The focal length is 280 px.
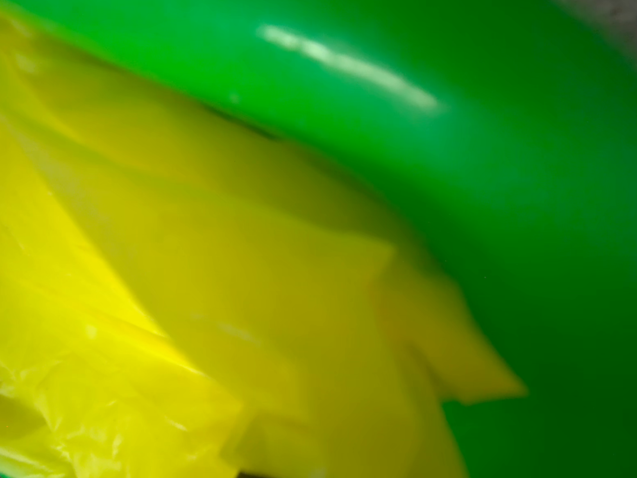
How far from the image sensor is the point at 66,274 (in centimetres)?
8.2

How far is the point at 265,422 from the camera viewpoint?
0.254 ft

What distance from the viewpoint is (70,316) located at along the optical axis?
8.6cm

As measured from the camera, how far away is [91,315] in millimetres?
86

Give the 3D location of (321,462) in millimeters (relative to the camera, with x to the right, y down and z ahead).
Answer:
(0, 47, 62)

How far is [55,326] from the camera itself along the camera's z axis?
8.8 cm

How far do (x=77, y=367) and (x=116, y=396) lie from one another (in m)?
0.017

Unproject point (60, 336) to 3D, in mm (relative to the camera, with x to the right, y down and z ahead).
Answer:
(-90, 32, 88)

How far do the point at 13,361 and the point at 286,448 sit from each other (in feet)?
0.350

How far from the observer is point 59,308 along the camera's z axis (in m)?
0.086

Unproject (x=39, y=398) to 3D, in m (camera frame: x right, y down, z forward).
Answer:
(-0.101, 0.054, 0.092)

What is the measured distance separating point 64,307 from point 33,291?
1.2 centimetres

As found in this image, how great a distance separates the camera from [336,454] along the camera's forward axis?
8.4 centimetres

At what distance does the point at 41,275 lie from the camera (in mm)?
83

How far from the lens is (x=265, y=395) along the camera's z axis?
0.098m

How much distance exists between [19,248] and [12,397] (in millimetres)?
62
